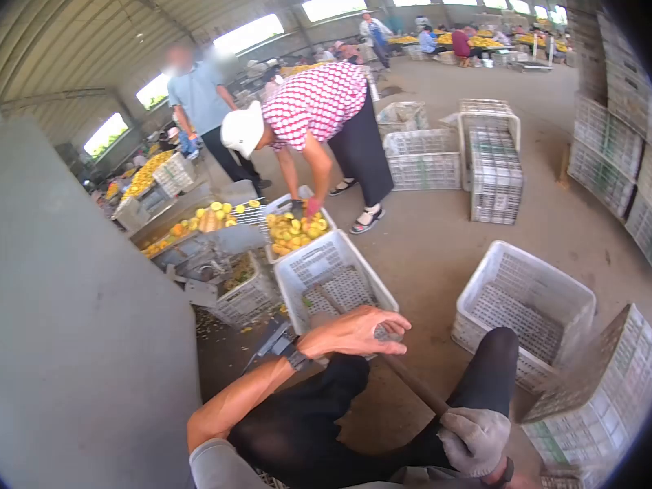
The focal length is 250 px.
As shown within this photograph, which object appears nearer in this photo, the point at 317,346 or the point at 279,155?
the point at 317,346

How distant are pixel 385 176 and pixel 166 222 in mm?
1327

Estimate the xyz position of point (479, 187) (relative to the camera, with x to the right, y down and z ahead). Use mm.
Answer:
(739, -268, 1012)

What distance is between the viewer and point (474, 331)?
0.708 m

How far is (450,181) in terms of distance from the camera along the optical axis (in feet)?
4.516

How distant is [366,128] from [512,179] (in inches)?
32.41

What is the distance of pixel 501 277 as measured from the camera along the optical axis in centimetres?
89.8

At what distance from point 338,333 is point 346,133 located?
4.374ft

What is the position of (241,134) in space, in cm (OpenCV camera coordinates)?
(-36.9, -49.4, 100.1)

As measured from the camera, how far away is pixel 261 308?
4.131 feet

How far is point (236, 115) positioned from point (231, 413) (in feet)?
3.752

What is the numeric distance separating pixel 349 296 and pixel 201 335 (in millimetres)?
916

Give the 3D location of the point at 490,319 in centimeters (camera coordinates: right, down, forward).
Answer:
(69.8, 31.1, 85.6)

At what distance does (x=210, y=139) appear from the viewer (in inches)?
69.10

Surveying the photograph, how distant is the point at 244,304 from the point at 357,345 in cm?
96.7

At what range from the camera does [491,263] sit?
880mm

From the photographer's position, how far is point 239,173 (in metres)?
2.131

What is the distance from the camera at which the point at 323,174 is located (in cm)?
118.5

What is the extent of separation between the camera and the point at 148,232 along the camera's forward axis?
1.254m
